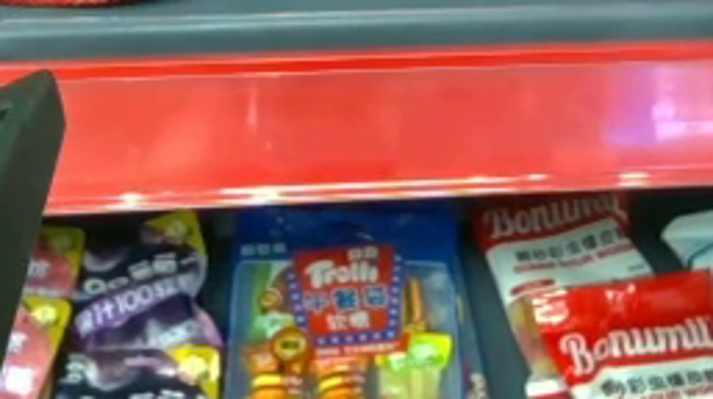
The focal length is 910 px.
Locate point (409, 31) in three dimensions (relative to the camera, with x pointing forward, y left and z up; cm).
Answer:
(22.3, -1.3, 4.2)

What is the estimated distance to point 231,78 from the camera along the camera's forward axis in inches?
8.66

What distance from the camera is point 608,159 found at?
9.36 inches

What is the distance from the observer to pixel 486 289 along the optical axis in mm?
616

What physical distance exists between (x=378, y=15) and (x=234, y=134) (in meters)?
0.047

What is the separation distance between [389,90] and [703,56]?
0.081 m

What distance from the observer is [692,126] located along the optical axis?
23.6cm

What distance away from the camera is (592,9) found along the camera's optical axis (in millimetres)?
228

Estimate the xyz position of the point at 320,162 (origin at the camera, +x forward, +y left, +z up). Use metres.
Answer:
(0.230, 0.009, 0.010)

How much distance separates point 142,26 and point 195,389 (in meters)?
0.373

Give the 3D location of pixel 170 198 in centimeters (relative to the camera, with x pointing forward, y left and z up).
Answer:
(23.2, 4.8, 0.1)

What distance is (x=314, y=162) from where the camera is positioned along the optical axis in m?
0.230

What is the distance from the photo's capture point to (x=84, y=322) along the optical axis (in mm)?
577

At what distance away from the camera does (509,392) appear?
0.575 meters

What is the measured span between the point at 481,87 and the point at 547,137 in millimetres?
23

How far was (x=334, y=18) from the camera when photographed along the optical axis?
0.729 ft

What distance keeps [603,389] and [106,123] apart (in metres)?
0.413
